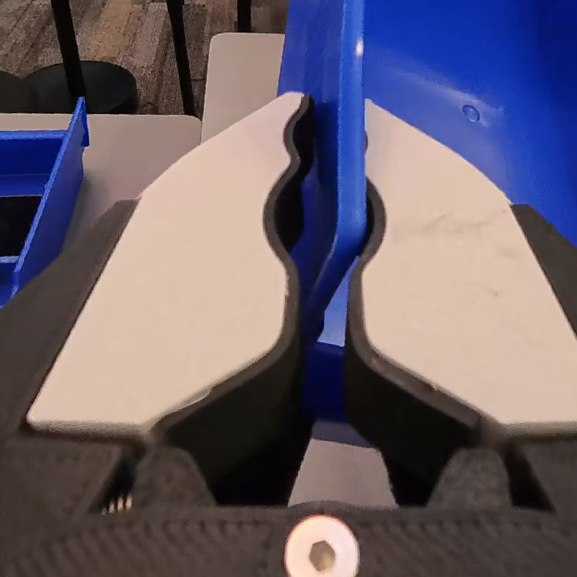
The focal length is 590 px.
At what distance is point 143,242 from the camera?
3.48 inches

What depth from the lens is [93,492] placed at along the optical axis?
0.213 feet

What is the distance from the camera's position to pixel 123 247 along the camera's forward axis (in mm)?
88

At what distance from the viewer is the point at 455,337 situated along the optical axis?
74mm

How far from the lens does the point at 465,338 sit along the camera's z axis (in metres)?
0.074

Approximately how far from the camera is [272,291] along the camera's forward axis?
0.265 feet
